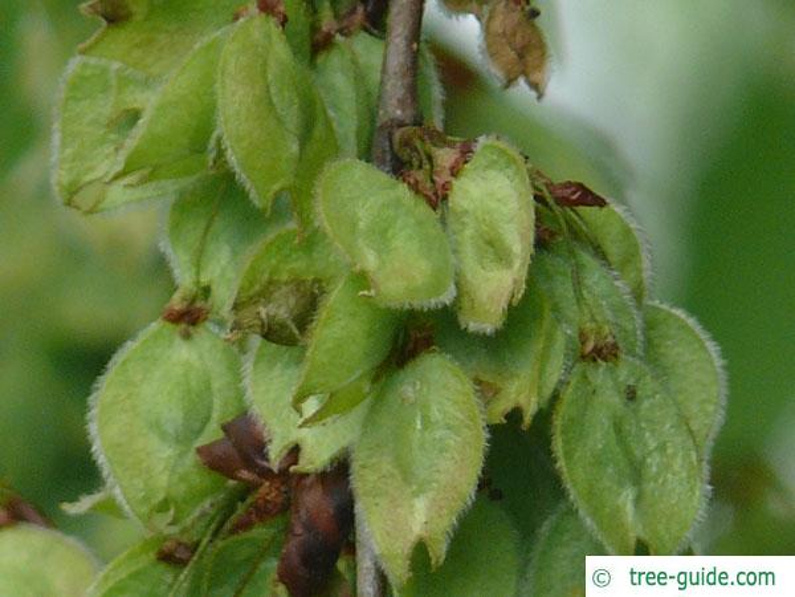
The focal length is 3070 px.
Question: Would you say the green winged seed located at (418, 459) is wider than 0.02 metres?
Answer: no

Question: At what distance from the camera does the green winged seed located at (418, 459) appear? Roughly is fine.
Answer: 21 centimetres

